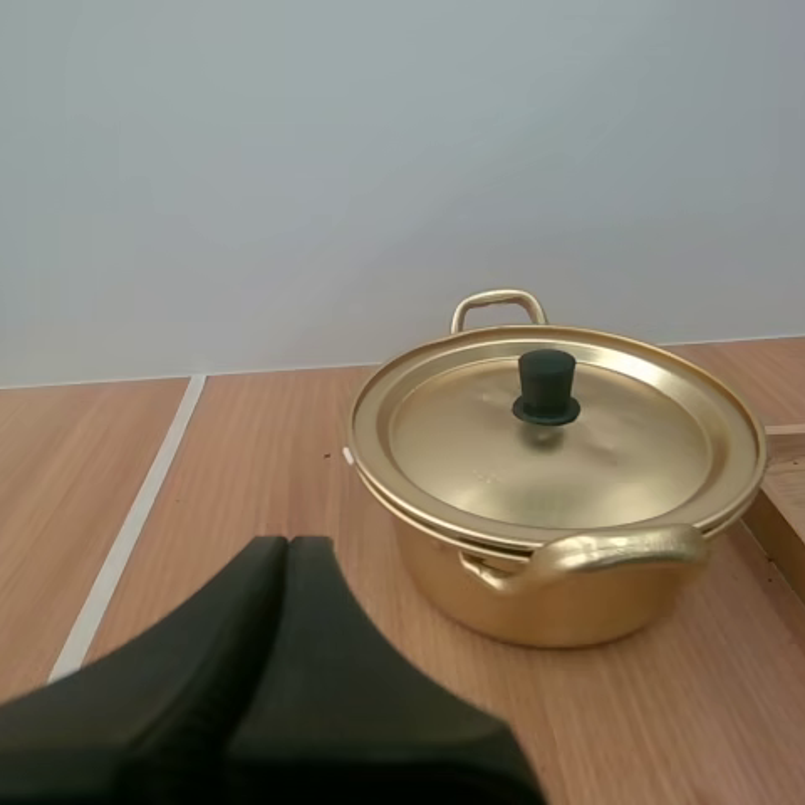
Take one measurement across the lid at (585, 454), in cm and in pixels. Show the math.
Real size ≈ 16.9 cm
Edges: (380, 369), (733, 515)
Size in pixels = √((733 − 380)² + (515 − 369)²) = 382 px
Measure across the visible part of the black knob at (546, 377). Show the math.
Real size ≈ 3.1 cm
Edges: (546, 349), (546, 425)
Size in pixels = 425 − 349 = 76 px
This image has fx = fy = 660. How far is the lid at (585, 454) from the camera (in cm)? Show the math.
Distance from the camera = focal length × real size / size in pixels = 660 × 16.9 / 382 = 29.2 cm
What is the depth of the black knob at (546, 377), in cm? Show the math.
Distance from the camera = focal length × real size / size in pixels = 660 × 3.1 / 76 = 26.9 cm
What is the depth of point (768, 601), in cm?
27.7
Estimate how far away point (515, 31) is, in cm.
38.2
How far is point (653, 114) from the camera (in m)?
0.404
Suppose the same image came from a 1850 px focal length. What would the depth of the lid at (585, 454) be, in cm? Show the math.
Distance from the camera = focal length × real size / size in pixels = 1850 × 16.9 / 382 = 81.8 cm
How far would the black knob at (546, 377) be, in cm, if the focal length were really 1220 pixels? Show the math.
Distance from the camera = focal length × real size / size in pixels = 1220 × 3.1 / 76 = 49.8 cm
